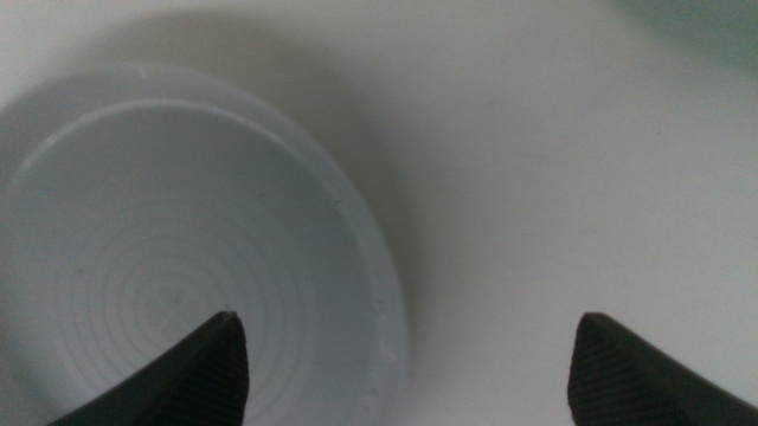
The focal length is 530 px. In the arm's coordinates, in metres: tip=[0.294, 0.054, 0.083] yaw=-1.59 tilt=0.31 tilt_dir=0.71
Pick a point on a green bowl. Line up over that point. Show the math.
Green bowl: pixel (711, 24)
Where the gripper would land: (444, 272)
Gap right in the picture ≈ 0.082 m
Gap up in the picture ≈ 0.085 m
Picture right, in the arm's axes = (cos(yaw), sin(yaw)) = (cos(-1.59), sin(-1.59)) = (-0.019, -1.000)
Picture up, in the arm's axes = (-sin(yaw), cos(yaw)) = (1.000, -0.019)
Move = gap right × picture right + gap up × picture up = 0.082 × (-0.019, -1.000) + 0.085 × (1.000, -0.019) = (0.083, -0.084) m
New position = tip + move = (0.294, 0.054) + (0.083, -0.084) = (0.377, -0.030) m
Distance to move = √(0.083² + (-0.084)²) = 0.118 m
Lined up to begin with (within 0.02 m)? 0.118 ≥ 0.02, so no
